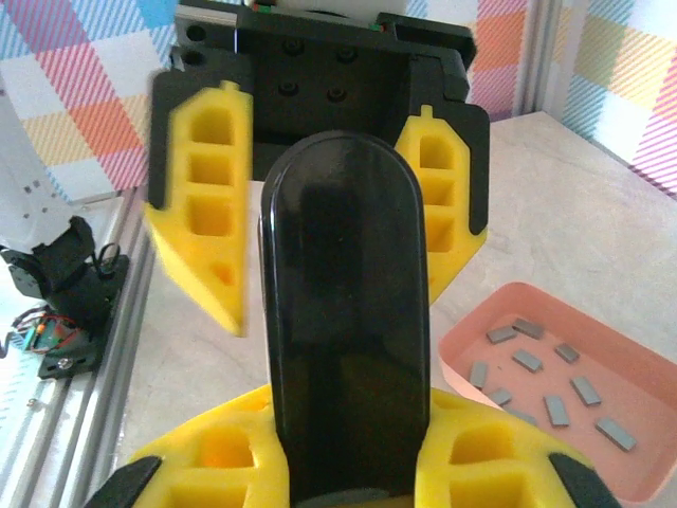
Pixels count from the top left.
the salmon tray at (624, 370) compared to pixel (370, 227), nearer:
pixel (370, 227)
the black stapler at (344, 318) depth value (m):
0.07
larger camera distance pixel (224, 235) or pixel (647, 36):
pixel (647, 36)
range to pixel (103, 326) (m):
0.52
distance from camera to pixel (435, 385) (m):
0.40
